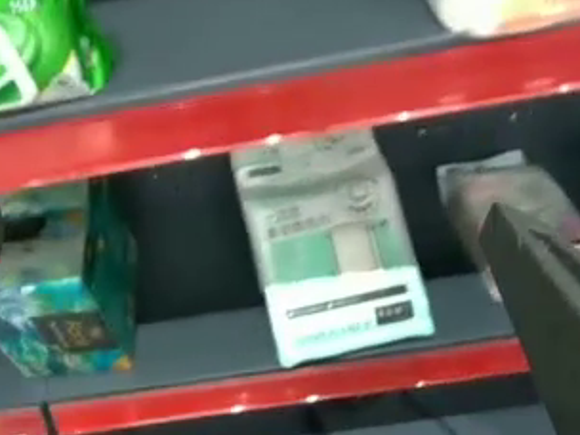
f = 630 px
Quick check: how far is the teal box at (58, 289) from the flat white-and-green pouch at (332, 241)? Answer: I'd say 0.299 meters.
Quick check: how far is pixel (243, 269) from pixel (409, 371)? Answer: I'd say 0.226 meters.
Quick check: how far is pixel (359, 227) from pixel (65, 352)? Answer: I'd say 0.347 meters.
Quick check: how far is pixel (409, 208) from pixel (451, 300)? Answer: I'd say 0.139 meters.
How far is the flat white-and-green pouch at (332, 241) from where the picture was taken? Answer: Maybe 0.708 meters.
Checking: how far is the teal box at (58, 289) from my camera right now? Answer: I'd say 0.570 meters.
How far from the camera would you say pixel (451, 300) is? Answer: Depth: 0.754 meters.
